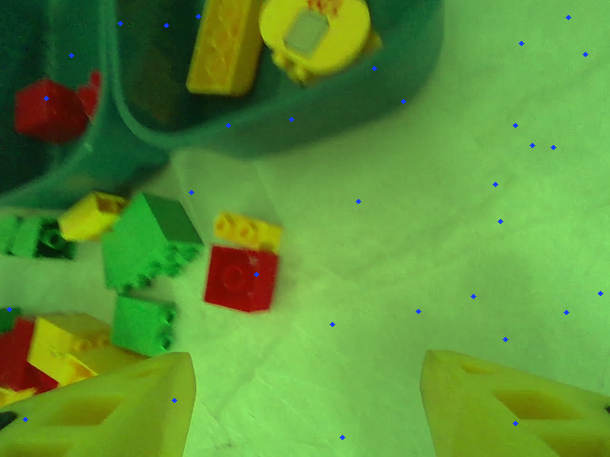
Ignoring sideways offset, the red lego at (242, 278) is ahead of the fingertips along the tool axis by 0.09 meters.
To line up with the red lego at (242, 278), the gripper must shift left.
